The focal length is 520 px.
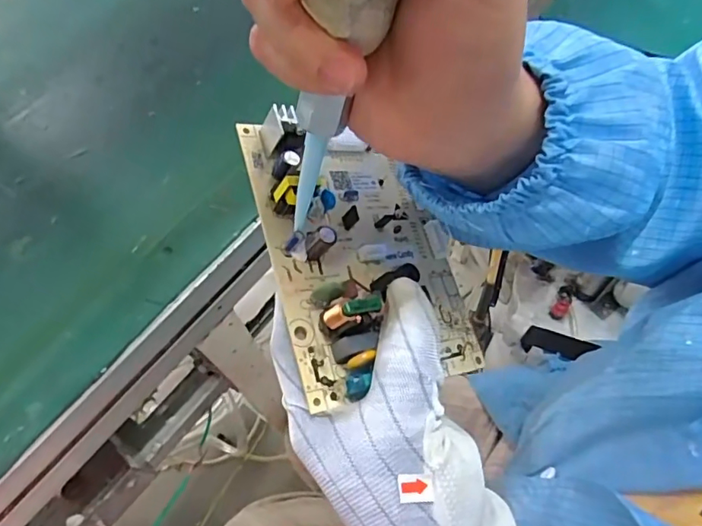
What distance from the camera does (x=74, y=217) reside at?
0.402 meters

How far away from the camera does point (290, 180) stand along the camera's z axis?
0.739 ft

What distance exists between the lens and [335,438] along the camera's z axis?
8.16 inches

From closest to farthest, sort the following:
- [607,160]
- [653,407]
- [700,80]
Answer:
[607,160] → [653,407] → [700,80]

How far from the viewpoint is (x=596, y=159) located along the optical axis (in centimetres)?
18.6

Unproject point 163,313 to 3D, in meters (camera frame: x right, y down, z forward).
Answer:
(-0.125, 0.034, 0.348)

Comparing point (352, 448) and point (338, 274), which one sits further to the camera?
point (338, 274)

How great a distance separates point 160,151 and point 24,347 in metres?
0.178

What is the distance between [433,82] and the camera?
0.519 feet

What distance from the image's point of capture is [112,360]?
1.097 ft

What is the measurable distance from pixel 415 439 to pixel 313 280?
83mm

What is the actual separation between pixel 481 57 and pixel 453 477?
145 millimetres

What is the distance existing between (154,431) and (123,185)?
21.6cm

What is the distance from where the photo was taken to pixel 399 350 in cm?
20.9

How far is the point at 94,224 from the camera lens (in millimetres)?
398

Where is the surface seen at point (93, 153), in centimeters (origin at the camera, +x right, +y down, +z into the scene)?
(-21.4, -9.1, 43.4)

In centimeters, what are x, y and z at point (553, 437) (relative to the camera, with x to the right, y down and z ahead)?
(12.4, 10.7, 32.0)

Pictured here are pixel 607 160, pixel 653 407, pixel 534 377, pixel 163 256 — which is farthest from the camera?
pixel 534 377

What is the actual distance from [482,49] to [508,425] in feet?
1.366

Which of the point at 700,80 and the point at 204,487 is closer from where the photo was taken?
the point at 700,80

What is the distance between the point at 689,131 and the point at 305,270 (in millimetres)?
195

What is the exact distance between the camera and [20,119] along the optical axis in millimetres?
464

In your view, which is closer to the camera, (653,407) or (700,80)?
(653,407)
